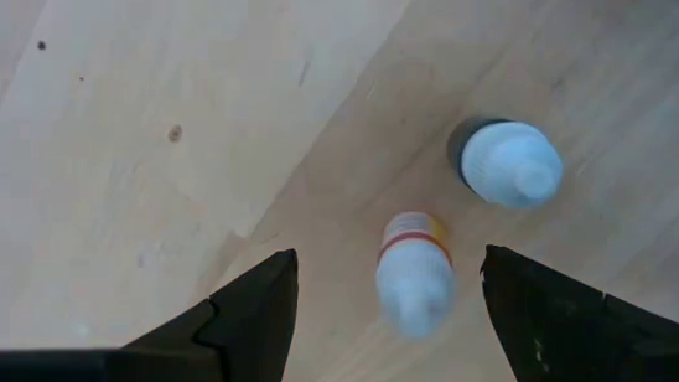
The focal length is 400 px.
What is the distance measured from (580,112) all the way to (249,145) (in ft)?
0.296

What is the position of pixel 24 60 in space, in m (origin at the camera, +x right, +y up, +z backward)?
(-0.095, 0.040, -0.122)

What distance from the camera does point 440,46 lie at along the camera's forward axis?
103mm

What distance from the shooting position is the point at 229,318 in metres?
0.068

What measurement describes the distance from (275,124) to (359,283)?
0.175 ft

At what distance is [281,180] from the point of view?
0.119 m

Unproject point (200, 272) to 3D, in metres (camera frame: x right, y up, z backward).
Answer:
(-0.045, -0.026, -0.130)

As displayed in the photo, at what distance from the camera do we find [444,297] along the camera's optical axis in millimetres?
81

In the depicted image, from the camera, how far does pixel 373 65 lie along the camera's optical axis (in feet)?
0.351

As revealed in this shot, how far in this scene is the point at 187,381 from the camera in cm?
5.0

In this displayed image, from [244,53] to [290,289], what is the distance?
2.56 inches

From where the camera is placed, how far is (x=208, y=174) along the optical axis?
0.121 meters

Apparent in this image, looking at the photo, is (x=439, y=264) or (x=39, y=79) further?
(x=39, y=79)

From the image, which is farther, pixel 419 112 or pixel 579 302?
pixel 419 112

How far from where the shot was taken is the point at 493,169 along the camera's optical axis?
71mm

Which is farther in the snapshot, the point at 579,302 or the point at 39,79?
the point at 39,79

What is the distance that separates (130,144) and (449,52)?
9.7cm

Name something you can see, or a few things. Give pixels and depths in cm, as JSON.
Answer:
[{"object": "white cap", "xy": [511, 163], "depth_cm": 6.9}, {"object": "orange label", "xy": [433, 228], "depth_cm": 10.7}]
